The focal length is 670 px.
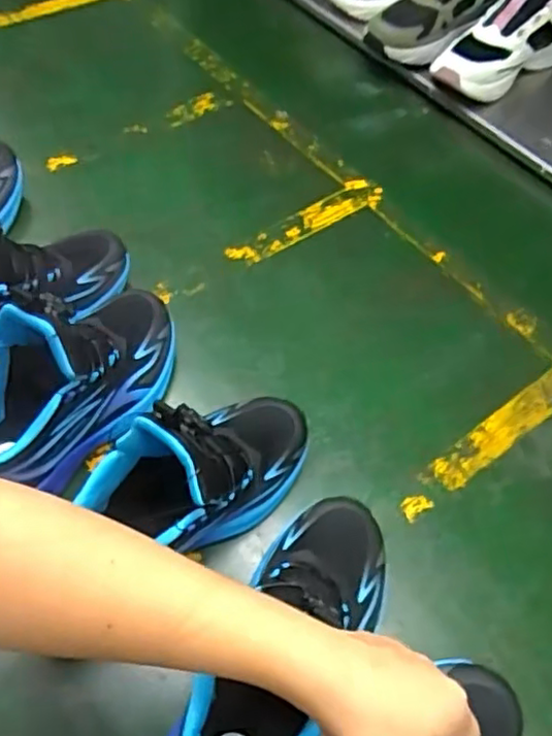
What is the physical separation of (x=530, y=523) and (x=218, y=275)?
1.219 ft

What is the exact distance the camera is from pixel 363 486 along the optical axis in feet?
1.86

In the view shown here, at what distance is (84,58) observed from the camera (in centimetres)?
89.1

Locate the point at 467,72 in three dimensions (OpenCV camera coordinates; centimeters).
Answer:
(23.8, -37.0, 85.5)

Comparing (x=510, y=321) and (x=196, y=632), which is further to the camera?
(x=510, y=321)

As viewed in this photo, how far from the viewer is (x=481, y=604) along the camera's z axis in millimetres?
535

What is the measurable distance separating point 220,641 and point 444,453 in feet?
1.21

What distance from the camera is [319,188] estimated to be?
2.570 ft

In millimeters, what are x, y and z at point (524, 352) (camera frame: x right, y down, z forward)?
(244, -16, 679)

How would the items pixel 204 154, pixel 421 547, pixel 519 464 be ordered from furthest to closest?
pixel 204 154
pixel 519 464
pixel 421 547

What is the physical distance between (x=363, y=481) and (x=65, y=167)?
0.49 meters

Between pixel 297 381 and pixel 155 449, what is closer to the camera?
pixel 155 449

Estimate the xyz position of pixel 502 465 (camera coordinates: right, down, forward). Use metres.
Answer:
(0.197, 0.086, 0.601)

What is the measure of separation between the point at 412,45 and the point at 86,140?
17.66 inches

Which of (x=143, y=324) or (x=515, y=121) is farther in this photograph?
(x=515, y=121)

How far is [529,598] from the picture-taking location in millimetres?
543

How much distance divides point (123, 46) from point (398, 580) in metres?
0.78

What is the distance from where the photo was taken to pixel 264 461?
0.51 metres

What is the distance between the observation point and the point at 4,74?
0.86m

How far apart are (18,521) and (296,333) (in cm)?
43.5

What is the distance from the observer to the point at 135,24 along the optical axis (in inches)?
36.78

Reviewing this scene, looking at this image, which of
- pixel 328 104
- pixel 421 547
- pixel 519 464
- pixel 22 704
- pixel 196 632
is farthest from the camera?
pixel 328 104

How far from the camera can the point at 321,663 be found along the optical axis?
292 mm
